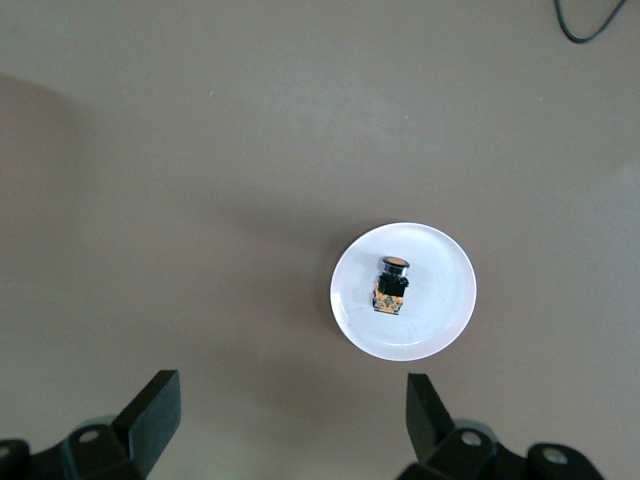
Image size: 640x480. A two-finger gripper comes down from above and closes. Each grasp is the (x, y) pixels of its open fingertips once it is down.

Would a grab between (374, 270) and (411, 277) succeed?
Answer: Yes

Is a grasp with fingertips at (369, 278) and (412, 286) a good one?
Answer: Yes

